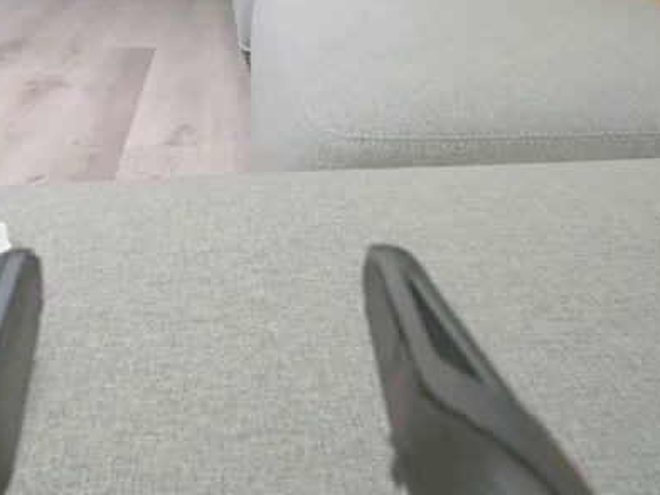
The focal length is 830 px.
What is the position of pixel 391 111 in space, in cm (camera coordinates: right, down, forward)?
(5.2, -11.8, 72.8)

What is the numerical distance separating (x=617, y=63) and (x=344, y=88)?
0.257 meters

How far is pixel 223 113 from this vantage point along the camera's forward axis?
72.09 inches

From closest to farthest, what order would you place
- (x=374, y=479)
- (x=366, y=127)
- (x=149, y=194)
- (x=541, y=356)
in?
(x=374, y=479)
(x=541, y=356)
(x=149, y=194)
(x=366, y=127)

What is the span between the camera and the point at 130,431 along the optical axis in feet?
0.897

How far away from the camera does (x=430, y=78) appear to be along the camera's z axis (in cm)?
77.4

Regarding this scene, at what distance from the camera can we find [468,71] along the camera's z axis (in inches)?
30.96

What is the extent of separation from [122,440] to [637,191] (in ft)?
1.066

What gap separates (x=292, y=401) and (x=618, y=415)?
0.108 m

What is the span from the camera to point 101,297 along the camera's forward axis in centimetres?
34.8

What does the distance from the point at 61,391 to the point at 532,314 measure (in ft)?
0.609

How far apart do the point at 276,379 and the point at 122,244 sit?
0.439ft

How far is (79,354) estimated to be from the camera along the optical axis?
1.017 feet

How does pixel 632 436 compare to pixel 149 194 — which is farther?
pixel 149 194

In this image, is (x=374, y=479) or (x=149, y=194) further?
(x=149, y=194)

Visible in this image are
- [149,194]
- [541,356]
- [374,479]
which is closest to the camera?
[374,479]

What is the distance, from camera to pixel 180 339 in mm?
321

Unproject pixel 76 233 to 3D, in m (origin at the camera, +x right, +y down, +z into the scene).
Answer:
(-0.130, -0.007, 0.411)

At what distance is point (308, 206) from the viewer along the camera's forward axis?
44.4cm

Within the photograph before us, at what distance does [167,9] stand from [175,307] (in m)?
2.811

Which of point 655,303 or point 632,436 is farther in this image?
point 655,303

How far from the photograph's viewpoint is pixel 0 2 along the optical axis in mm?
3092

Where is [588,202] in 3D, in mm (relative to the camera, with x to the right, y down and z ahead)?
(132, -24, 453)
